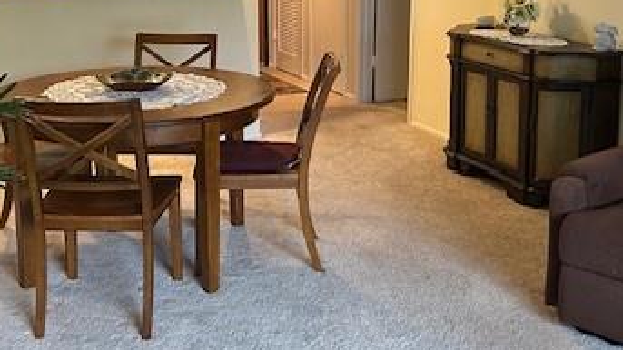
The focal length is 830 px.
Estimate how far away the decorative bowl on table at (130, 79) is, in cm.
365.6
